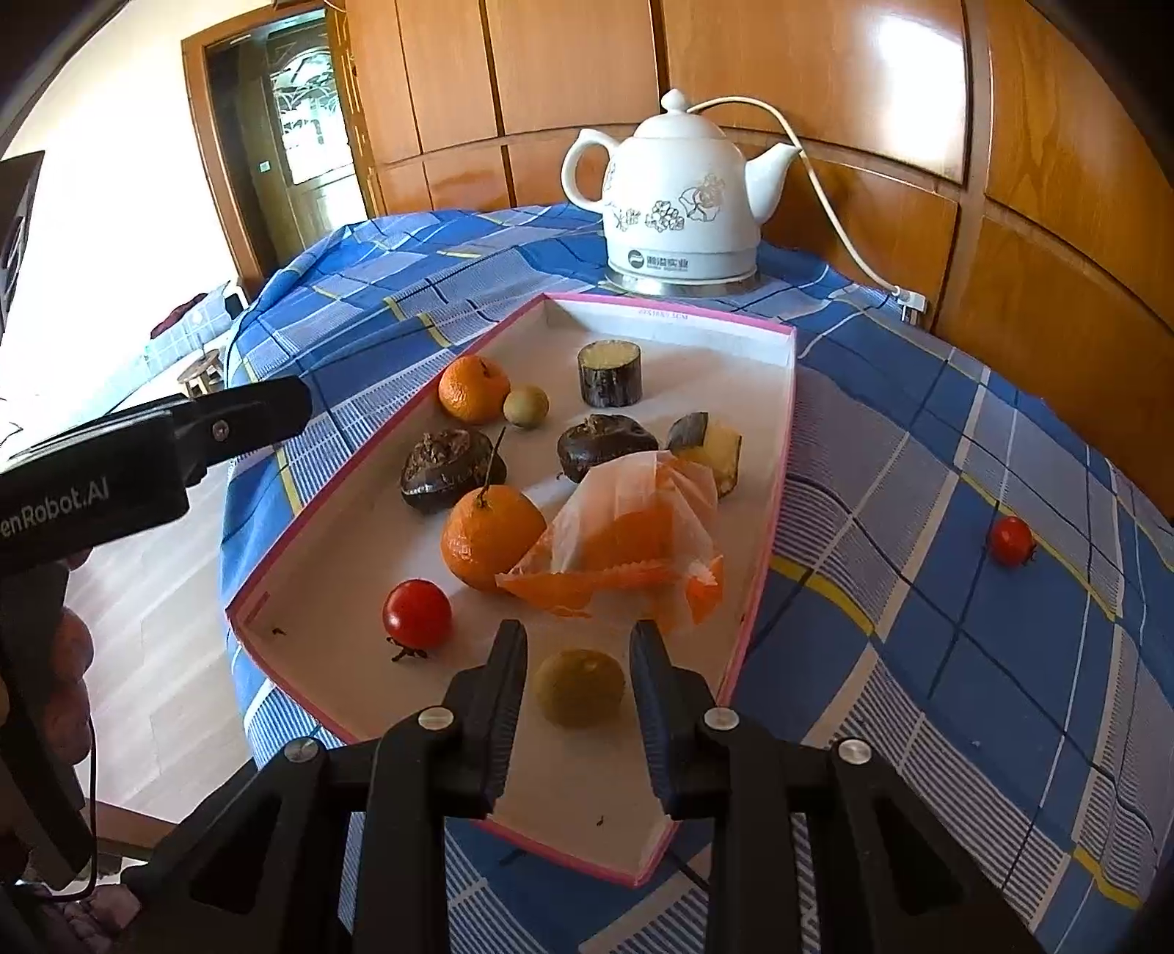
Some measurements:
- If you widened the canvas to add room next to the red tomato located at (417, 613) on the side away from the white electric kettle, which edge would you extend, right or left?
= left
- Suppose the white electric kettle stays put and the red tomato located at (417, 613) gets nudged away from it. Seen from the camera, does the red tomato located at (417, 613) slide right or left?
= left
